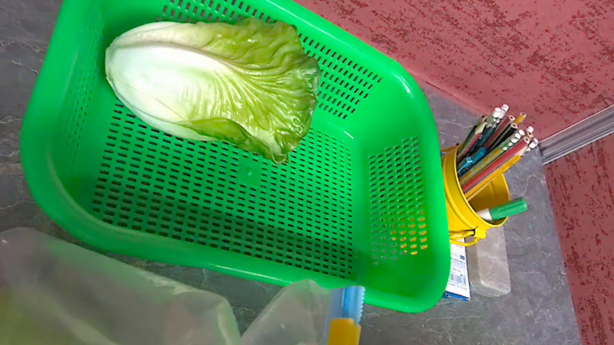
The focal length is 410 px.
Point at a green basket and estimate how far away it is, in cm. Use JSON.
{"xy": [339, 218], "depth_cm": 48.5}
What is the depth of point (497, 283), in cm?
55.9
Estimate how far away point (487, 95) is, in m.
0.727
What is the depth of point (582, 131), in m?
0.797
